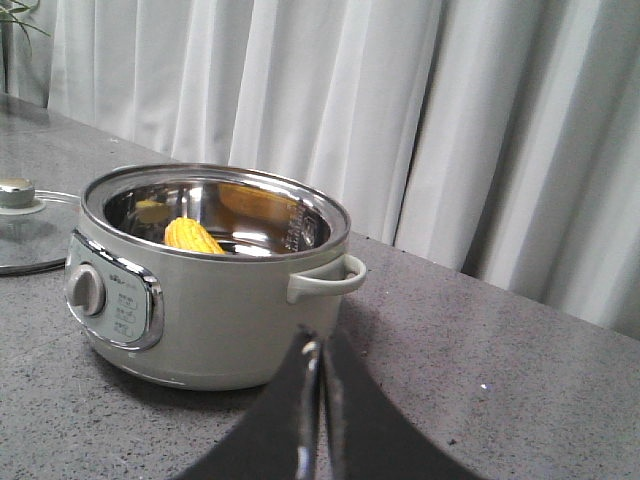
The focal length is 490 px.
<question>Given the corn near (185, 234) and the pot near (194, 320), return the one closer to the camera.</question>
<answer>pot</answer>
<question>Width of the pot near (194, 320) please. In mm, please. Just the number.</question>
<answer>222</answer>
